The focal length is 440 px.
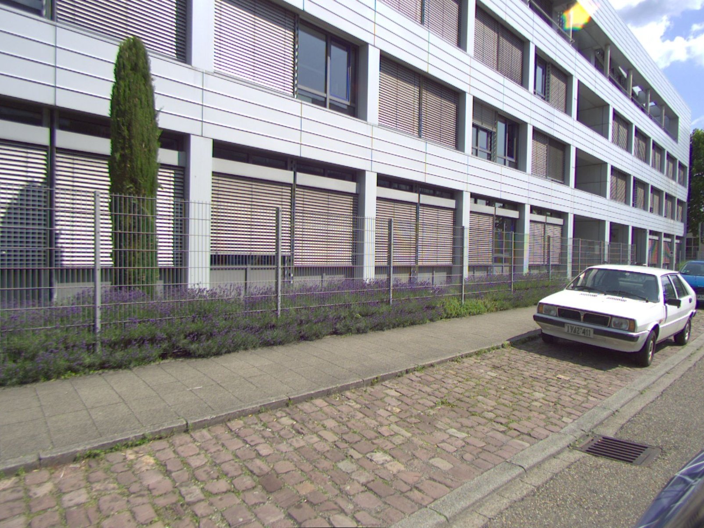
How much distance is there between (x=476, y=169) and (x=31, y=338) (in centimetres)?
1386

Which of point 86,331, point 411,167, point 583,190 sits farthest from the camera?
point 583,190

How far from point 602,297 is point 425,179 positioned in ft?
21.8

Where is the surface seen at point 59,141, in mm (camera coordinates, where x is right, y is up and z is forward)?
(-4679, 1889, 6817)

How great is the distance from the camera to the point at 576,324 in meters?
6.82

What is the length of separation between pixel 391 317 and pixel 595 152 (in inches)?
833

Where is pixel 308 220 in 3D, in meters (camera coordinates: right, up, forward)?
(-1.06, 1.02, 10.51)

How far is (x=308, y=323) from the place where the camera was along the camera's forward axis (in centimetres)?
672

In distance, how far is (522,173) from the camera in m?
17.8

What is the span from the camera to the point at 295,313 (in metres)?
6.53

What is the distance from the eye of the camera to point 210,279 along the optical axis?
27.9 feet

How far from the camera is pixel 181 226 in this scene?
8307 millimetres

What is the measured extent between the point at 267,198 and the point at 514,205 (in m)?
12.5

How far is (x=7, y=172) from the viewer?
642 cm

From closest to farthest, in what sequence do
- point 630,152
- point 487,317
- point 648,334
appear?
point 648,334 → point 487,317 → point 630,152

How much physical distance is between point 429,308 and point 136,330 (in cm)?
532

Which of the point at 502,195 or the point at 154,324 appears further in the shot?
the point at 502,195

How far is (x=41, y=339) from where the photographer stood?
4354 millimetres

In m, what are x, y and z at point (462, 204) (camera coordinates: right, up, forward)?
(3.75, 1.96, 14.95)

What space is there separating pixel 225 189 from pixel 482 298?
6.23 m

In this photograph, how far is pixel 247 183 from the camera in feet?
30.7

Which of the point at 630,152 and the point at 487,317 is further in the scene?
the point at 630,152

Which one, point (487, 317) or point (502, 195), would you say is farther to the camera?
point (502, 195)
